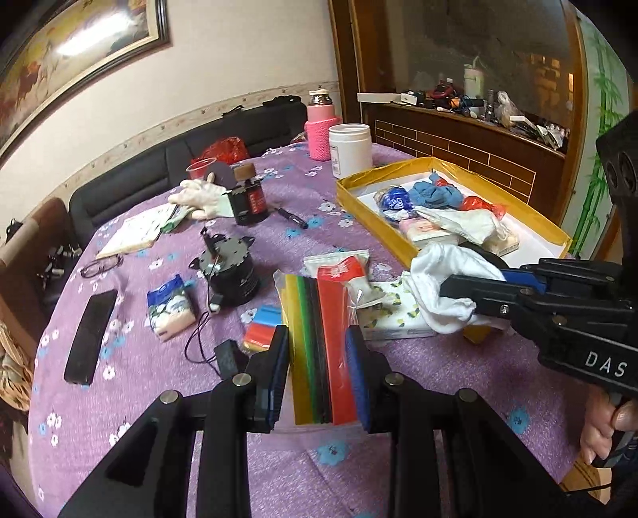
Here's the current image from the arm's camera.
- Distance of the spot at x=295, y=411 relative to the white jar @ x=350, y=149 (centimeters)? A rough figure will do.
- roughly 45 cm
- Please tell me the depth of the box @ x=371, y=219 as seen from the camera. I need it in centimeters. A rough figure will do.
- roughly 31 cm
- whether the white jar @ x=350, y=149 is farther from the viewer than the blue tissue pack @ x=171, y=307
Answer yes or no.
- yes
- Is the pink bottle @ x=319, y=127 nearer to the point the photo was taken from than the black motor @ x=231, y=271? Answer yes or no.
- no
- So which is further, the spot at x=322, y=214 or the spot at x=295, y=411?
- the spot at x=322, y=214
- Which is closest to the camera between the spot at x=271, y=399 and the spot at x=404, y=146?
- the spot at x=271, y=399
